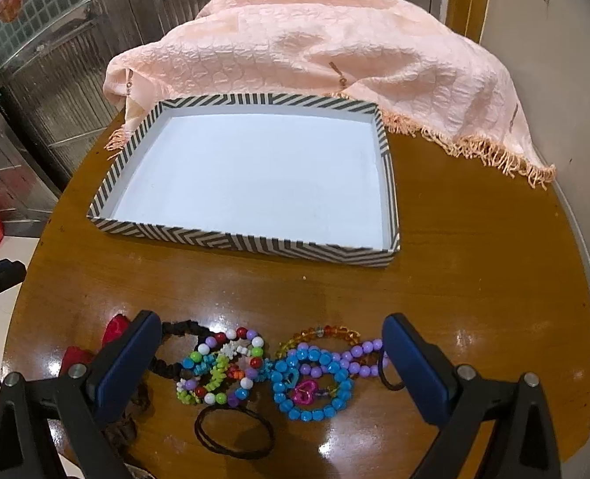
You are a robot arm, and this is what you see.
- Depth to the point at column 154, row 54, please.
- The camera is 32.7 cm from the point at column 154, row 54.
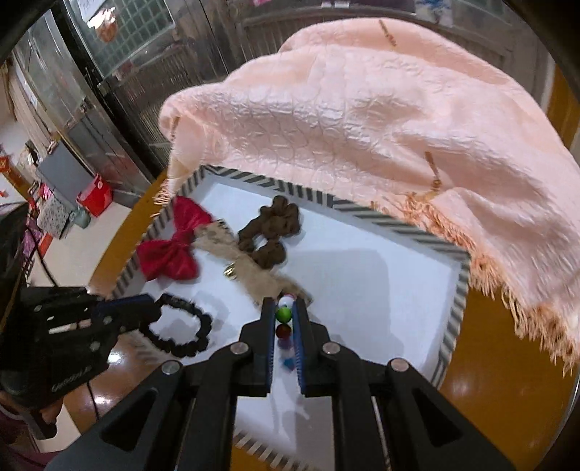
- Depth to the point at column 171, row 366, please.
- The camera is 5.9 cm from the point at column 171, row 366.
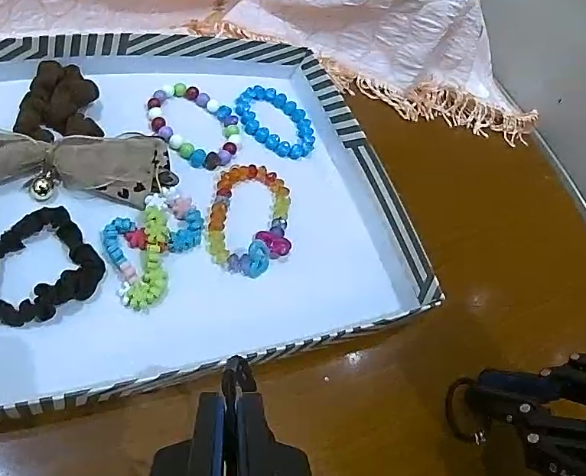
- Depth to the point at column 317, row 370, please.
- The camera is 25.7 cm from the point at column 317, row 370.
